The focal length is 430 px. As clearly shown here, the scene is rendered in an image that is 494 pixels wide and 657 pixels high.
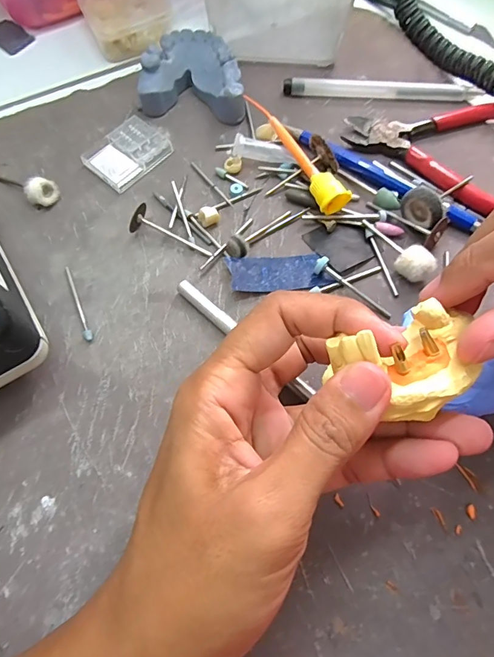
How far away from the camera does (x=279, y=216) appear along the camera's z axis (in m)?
0.245

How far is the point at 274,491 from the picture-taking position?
117mm

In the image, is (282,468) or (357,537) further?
(357,537)

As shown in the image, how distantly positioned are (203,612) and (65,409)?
123 mm

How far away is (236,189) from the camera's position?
9.75 inches

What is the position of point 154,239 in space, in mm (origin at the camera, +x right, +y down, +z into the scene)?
(-52, -50, 237)

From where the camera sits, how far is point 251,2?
0.311 metres

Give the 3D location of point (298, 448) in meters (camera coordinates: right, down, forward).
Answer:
(0.015, 0.035, 0.124)

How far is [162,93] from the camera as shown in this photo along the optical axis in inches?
10.37

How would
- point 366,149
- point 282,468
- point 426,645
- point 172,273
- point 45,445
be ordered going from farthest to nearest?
point 366,149
point 172,273
point 45,445
point 426,645
point 282,468

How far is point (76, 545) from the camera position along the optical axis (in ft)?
0.588

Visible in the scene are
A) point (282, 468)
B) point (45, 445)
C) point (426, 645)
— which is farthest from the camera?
point (45, 445)

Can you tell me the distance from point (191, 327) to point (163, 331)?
0.014 metres

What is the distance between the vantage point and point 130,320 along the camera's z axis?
219mm

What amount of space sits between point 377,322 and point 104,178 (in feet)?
0.616

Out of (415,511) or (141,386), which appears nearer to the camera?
(415,511)

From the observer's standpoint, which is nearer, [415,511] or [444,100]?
[415,511]

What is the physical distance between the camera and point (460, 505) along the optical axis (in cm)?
18.7

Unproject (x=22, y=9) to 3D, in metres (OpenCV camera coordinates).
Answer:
(-0.156, -0.222, 0.297)

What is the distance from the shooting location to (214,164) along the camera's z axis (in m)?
0.257

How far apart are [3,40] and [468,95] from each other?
0.318 m

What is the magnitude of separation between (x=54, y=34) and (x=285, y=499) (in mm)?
350
